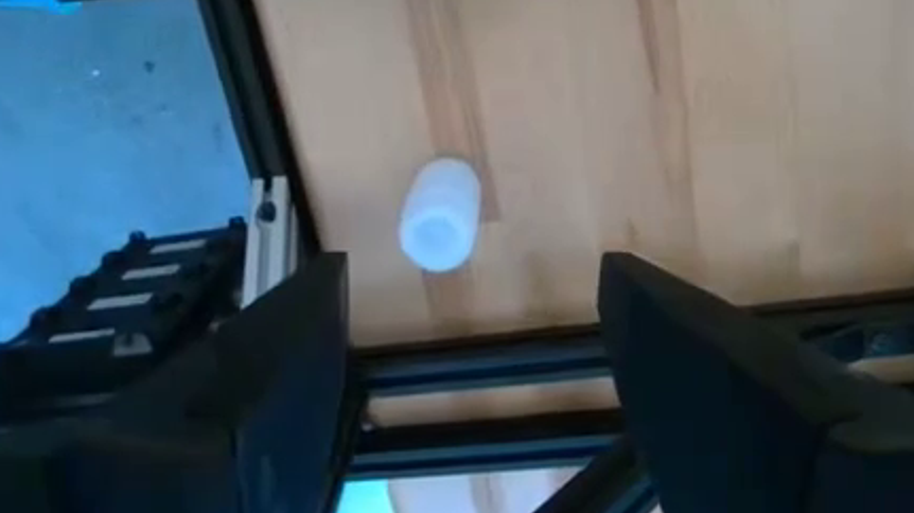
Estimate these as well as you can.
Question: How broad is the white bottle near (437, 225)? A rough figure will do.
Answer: Approximately 0.03m.

